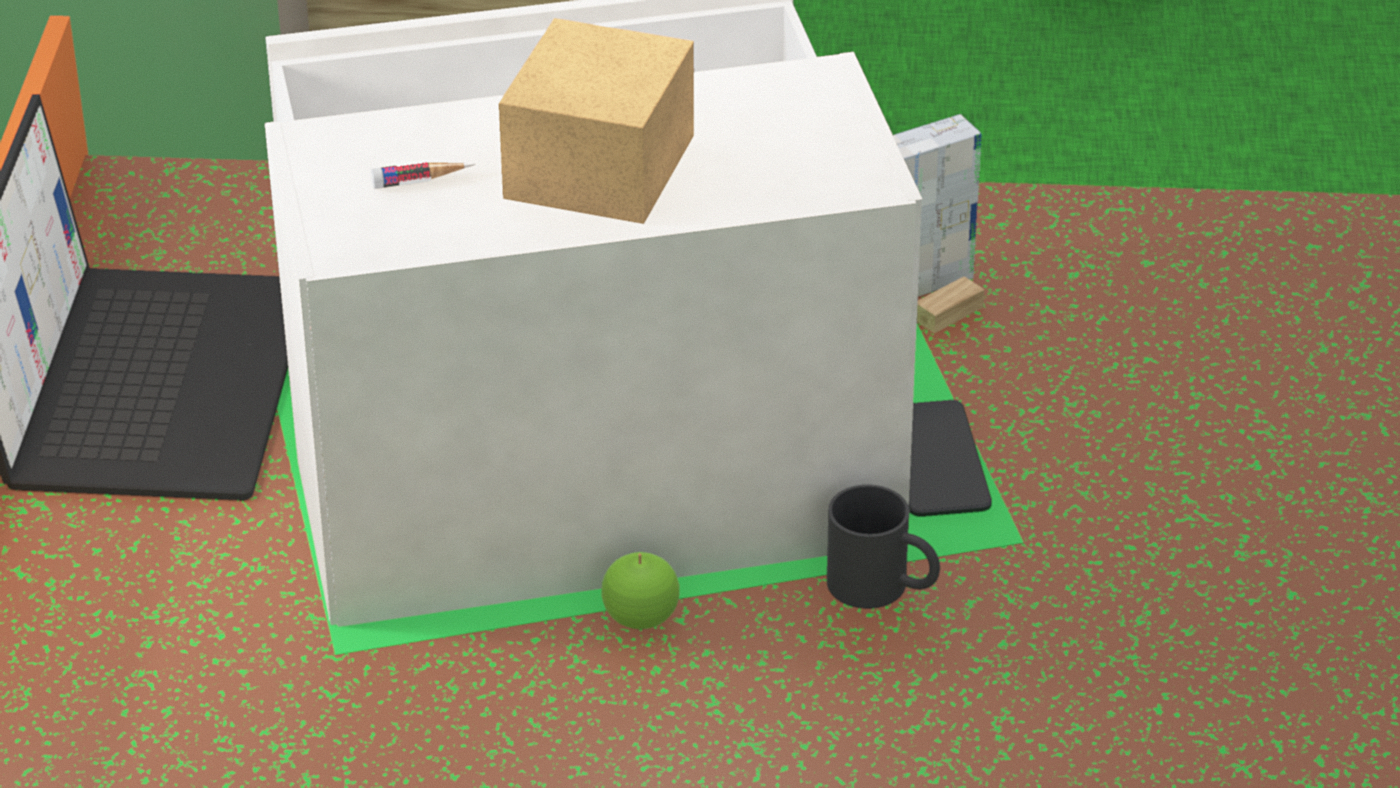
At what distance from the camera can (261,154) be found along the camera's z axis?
4427 millimetres

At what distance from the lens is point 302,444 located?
10.202 feet

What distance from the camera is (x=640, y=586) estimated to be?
9.858 ft

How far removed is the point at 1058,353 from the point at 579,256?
2.208 ft

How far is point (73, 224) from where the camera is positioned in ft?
11.199

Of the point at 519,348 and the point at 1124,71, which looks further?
the point at 1124,71

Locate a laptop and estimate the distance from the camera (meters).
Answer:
(124, 355), 3.341 meters

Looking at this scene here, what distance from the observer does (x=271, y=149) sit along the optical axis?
296.8cm

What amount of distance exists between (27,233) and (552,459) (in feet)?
2.035

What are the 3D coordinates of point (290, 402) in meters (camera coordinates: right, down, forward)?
(-0.390, 0.008, 3.302)

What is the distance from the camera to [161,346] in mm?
3352

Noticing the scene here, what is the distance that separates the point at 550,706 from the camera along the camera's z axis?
9.742 ft

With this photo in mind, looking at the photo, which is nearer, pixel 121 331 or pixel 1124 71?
pixel 121 331

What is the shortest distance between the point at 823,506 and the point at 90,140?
166.5 centimetres

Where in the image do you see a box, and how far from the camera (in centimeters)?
(597, 120), 282.8 centimeters

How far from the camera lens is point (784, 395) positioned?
299.9 centimetres

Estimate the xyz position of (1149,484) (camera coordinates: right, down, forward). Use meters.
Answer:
(0.415, 0.084, 3.202)

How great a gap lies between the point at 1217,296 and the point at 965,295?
25.5cm

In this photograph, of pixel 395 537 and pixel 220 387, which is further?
pixel 220 387
